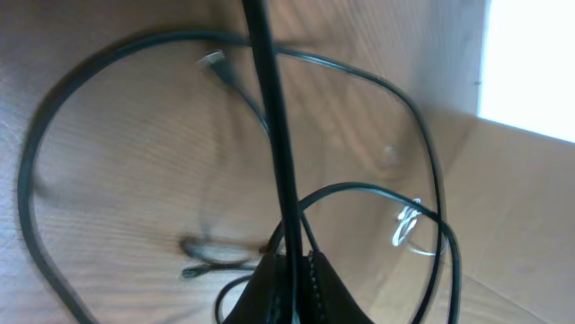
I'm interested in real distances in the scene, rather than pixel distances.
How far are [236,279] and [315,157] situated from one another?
13.3cm

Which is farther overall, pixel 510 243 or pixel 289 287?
pixel 510 243

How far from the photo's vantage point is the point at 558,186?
707 millimetres

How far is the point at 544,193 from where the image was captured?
0.72m

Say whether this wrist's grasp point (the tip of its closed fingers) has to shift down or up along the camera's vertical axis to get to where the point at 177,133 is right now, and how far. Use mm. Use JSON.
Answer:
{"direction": "up", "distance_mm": 50}

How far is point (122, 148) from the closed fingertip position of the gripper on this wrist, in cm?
10.1

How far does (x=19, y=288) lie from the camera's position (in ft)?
0.44

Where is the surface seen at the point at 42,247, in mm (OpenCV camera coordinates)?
(-114, 39, 133)

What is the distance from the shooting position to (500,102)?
722mm

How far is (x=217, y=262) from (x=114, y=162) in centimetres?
12.5

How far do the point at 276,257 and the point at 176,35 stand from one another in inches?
4.50

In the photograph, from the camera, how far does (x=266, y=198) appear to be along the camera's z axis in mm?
246

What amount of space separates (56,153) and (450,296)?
0.89m

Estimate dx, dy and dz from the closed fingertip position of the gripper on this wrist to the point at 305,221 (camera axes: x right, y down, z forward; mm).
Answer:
(18, 30, 220)

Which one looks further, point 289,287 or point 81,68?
point 81,68

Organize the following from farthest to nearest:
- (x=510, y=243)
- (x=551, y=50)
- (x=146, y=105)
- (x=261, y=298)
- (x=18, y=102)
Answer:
(x=510, y=243)
(x=551, y=50)
(x=146, y=105)
(x=18, y=102)
(x=261, y=298)

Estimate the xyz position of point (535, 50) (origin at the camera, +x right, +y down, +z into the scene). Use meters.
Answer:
(0.452, -0.205, 0.530)

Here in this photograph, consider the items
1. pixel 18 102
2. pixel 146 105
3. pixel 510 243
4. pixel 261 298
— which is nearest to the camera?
pixel 261 298

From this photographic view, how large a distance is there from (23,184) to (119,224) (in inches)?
1.90

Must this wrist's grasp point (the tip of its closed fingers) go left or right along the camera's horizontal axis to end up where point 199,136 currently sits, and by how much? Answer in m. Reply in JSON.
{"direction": "left", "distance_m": 0.052}

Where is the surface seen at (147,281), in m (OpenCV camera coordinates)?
(-0.092, 0.077, 0.188)

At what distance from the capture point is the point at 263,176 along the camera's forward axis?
231 mm

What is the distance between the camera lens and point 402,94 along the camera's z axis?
36.8 centimetres

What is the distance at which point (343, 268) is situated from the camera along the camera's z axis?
1.610 ft

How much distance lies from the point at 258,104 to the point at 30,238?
0.448ft

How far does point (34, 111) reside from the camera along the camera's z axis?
11.1 cm

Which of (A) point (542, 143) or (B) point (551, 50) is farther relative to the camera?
(A) point (542, 143)
